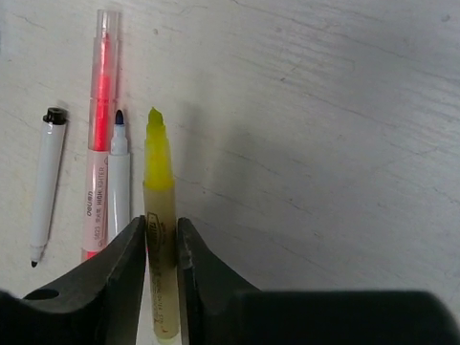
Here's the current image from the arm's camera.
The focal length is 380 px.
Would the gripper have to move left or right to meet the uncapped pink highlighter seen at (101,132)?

Left, that's it.

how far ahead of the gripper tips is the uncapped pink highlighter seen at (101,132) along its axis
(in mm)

Approx. 31 mm.

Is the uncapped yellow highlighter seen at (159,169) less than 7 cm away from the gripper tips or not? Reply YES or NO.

YES

